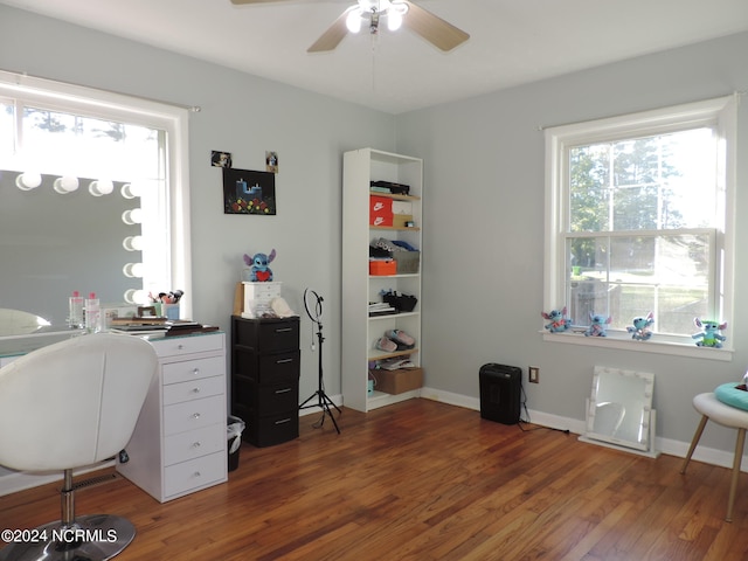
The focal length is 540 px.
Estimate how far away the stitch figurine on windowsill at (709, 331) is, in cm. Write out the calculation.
Edge pixels: (692, 335), (725, 340)
Actual size ≈ 20.6 cm
Size in the image = √((725 - 692)² + (340 - 335)²) = 33 px
Depth = focal length × actual size / size in the image = 540 × 20.6 / 33 = 337.1 cm
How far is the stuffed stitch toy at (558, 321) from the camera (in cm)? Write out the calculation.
Edge pixels: (544, 327), (571, 320)
Actual size ≈ 20.6 cm
Size in the image = √((571 - 544)² + (327 - 320)²) = 28 px
Depth = focal length × actual size / size in the image = 540 × 20.6 / 28 = 397.3 cm
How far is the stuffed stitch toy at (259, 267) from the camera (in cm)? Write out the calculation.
Edge pixels: (243, 256), (276, 256)
Actual size ≈ 22.7 cm
Size in the image = 276 - 243 = 33 px
Depth = focal length × actual size / size in the image = 540 × 22.7 / 33 = 371.5 cm
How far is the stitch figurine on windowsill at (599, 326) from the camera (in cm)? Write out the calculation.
Edge pixels: (585, 336), (609, 316)
Actual size ≈ 21.6 cm
Size in the image = √((609 - 585)² + (336 - 316)²) = 31 px
Depth = focal length × actual size / size in the image = 540 × 21.6 / 31 = 376.3 cm
